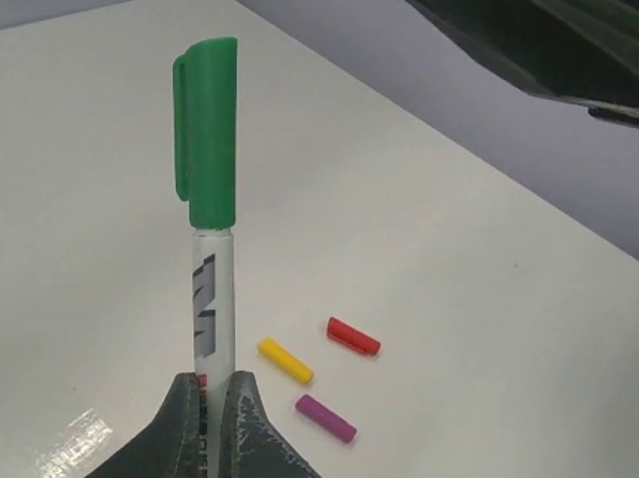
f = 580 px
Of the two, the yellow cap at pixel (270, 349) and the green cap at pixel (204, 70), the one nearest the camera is the green cap.
